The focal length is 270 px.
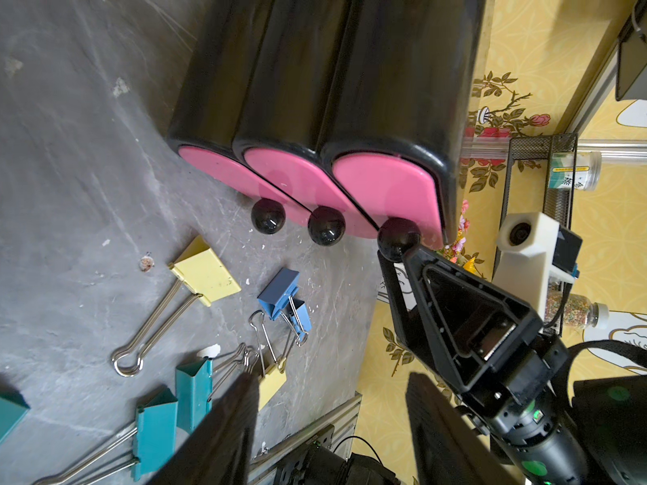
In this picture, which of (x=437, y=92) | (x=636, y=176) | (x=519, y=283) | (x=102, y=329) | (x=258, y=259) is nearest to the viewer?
(x=437, y=92)

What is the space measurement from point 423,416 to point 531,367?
13.1 cm

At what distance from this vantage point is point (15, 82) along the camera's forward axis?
0.412ft

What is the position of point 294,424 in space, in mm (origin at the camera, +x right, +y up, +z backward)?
(-45, -272, -440)

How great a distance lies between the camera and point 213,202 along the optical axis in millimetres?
233

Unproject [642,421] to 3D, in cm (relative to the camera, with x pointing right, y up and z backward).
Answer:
(19.2, -10.1, -16.1)

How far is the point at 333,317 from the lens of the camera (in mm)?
508

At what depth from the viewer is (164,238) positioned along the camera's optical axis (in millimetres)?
200

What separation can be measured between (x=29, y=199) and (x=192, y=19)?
0.488ft

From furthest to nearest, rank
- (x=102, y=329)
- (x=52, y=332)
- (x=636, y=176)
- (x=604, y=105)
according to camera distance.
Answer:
1. (x=636, y=176)
2. (x=604, y=105)
3. (x=102, y=329)
4. (x=52, y=332)

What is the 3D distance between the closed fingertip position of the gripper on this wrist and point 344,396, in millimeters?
620

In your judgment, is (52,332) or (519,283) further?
(519,283)

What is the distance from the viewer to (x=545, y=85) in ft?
1.902

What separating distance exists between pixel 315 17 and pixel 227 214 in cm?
16.2

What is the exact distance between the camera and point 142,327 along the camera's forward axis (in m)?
0.197

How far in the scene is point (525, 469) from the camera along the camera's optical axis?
20.4cm

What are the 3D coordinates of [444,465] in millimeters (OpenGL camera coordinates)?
(29, -49, -65)

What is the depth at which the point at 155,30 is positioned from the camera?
17.1 centimetres

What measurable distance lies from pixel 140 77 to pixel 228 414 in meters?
0.190

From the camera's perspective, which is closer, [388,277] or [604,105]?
[388,277]

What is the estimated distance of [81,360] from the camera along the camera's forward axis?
0.168 metres

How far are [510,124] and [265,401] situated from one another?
2.739 ft

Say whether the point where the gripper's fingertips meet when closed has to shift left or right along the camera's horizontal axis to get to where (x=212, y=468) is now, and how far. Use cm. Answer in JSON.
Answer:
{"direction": "left", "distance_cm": 2.9}

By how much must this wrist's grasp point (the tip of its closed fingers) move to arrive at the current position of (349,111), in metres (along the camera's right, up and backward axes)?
(0.010, 0.101, -0.018)

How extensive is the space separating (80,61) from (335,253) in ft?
1.234

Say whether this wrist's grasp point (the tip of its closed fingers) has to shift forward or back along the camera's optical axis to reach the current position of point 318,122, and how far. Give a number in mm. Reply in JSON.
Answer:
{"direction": "forward", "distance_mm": 34}
